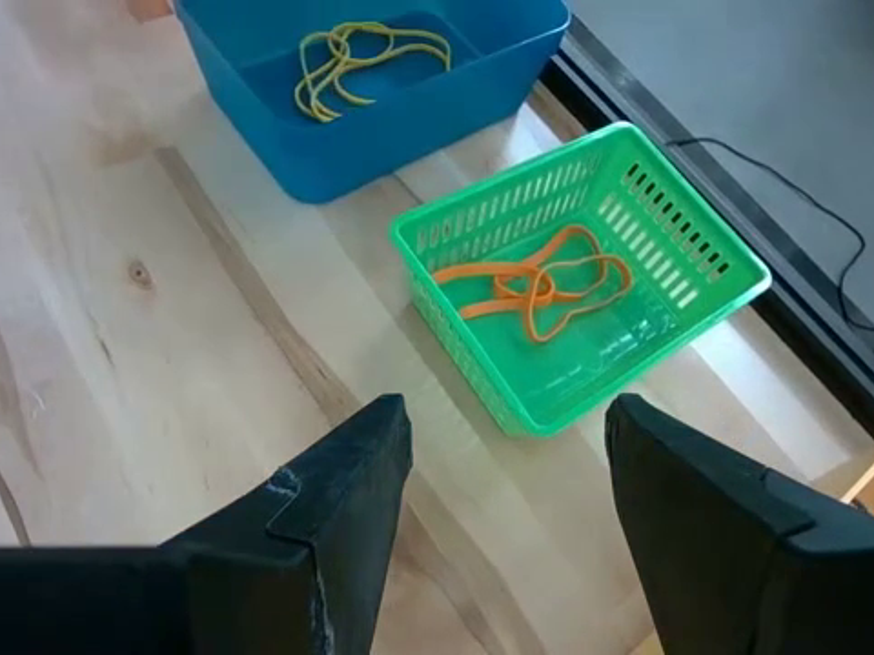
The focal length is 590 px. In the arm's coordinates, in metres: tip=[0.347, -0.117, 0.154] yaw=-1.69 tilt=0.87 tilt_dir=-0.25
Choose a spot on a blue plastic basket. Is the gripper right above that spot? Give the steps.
Blue plastic basket: at (325, 157)
Where the gripper would land: (426, 549)
Offset right in the picture ≈ -0.059 m
Offset up in the picture ≈ 0.169 m
Picture right, in the arm's axes = (cos(yaw), sin(yaw)) = (cos(-1.69), sin(-1.69)) = (-0.119, -0.993)
Picture up, in the arm's axes = (-sin(yaw), cos(yaw)) = (0.993, -0.119)
Move = offset right × picture right + offset up × picture up = -0.059 × (-0.119, -0.993) + 0.169 × (0.993, -0.119) = (0.175, 0.038) m
Target = tip + move = (0.347, -0.117) + (0.175, 0.038) = (0.522, -0.079) m
Distance to move = √(0.175² + 0.038²) = 0.179 m
Lined up (within 0.02 m)? 0.179 ≥ 0.02, so no
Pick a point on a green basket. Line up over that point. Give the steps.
Green basket: at (603, 184)
Where the gripper would land: (426, 549)
Offset right in the picture ≈ 0.091 m
Offset up in the picture ≈ 0.190 m
Picture right, in the arm's axes = (cos(yaw), sin(yaw)) = (cos(-1.69), sin(-1.69)) = (-0.119, -0.993)
Picture up, in the arm's axes = (-sin(yaw), cos(yaw)) = (0.993, -0.119)
Move = offset right × picture right + offset up × picture up = 0.091 × (-0.119, -0.993) + 0.190 × (0.993, -0.119) = (0.178, -0.113) m
Target = tip + move = (0.347, -0.117) + (0.178, -0.113) = (0.525, -0.230) m
Distance to move = √(0.178² + (-0.113)²) = 0.211 m
Lined up before the move (within 0.02 m)? 0.211 ≥ 0.02, so no
